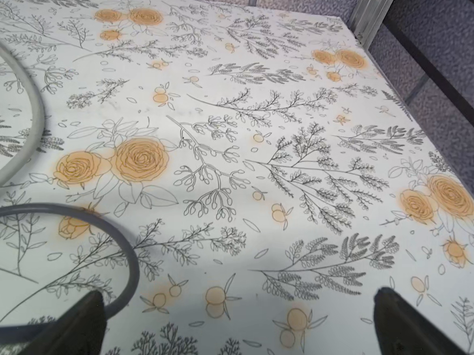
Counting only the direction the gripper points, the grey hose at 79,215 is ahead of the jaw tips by 6.9 centimetres.
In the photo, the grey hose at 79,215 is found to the left of the gripper.
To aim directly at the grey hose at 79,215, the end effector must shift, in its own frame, down.
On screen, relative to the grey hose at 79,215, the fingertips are lower.
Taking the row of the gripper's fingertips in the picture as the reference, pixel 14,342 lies below it.
